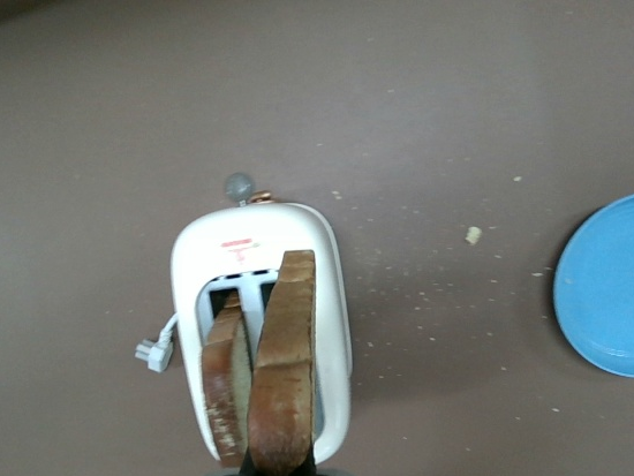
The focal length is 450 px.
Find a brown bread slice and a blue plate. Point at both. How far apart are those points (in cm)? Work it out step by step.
Brown bread slice: pixel (282, 356), depth ≈ 13.1 cm
Blue plate: pixel (623, 282), depth ≈ 47.9 cm
Difference in the image plane ≈ 34.7 cm
Depth difference = 47.9 - 13.1 = 34.8 cm
Straight-line distance = √(difference in the image plane² + depth difference²) = √(34.7² + 34.8²) = 49.1 cm
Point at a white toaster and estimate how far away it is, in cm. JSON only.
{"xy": [327, 270], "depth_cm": 35.1}
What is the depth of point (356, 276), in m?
0.501
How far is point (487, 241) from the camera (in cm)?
48.7
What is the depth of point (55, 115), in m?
0.494
